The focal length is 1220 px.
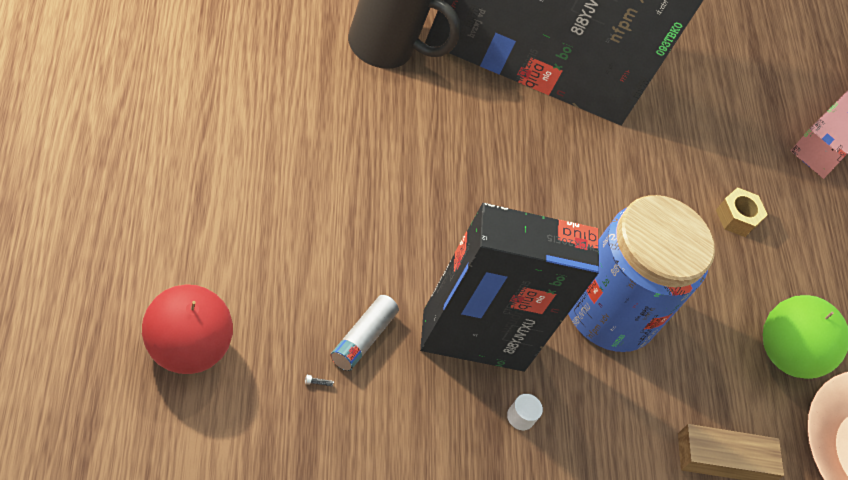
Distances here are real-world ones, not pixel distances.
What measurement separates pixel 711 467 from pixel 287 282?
383 mm

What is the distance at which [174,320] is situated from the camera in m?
0.90

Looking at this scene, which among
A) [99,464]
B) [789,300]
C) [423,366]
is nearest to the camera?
[99,464]

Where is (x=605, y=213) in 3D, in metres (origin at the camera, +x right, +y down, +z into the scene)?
(0.170, -0.025, 1.143)

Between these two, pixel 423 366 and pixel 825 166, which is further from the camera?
pixel 825 166

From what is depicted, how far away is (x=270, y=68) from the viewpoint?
1.13 m

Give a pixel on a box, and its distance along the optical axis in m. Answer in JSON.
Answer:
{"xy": [509, 287], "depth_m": 0.918}

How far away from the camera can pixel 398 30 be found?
1.12 metres

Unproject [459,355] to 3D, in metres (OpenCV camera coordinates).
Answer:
(0.029, 0.096, 1.009)

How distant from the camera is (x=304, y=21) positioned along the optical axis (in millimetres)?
1171

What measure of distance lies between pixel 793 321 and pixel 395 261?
0.35m

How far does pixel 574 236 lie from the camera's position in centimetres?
90.4

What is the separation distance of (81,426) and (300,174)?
29.9 centimetres

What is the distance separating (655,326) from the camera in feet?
3.36

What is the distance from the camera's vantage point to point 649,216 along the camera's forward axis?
0.99 metres

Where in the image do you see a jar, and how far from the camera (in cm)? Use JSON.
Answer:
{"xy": [644, 272], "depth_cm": 96.6}

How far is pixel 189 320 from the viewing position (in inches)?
35.30

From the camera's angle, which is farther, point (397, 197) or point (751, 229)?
point (751, 229)

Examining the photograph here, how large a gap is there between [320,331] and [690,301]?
0.35 metres
